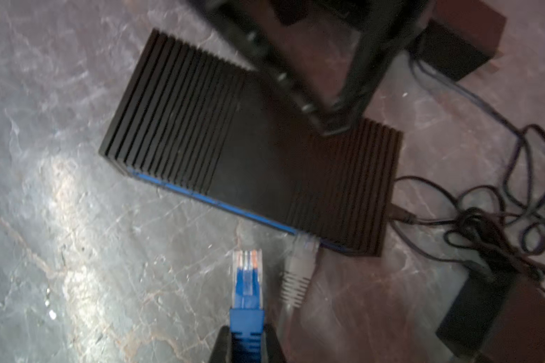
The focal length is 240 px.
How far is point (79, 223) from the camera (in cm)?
12.5
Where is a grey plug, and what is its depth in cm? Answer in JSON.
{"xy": [298, 271], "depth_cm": 12.0}
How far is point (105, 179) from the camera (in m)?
0.130
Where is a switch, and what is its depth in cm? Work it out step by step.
Location: (251, 147)
Opposite edges: (123, 93), (387, 205)
Apparent span = sqrt((387 - 123)^2 + (205 - 93)^2) = 287 px
True span ≈ 14.0 cm
Depth = focal length * true span / apparent span = 240 * 14.0 / 287 = 11.7 cm
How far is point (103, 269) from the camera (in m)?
0.123
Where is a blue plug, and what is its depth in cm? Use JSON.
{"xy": [247, 282], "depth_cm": 9.5}
